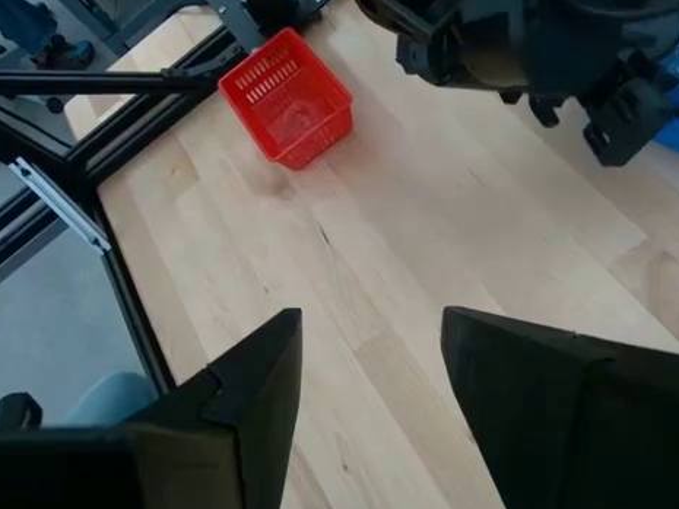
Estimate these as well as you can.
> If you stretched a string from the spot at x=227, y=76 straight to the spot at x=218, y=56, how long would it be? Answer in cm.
About 8.5 centimeters
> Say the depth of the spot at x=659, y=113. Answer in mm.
About 303 millimeters
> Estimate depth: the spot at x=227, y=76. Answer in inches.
About 22.5 inches
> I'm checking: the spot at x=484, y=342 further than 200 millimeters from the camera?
No
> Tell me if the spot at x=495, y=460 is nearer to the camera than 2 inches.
No
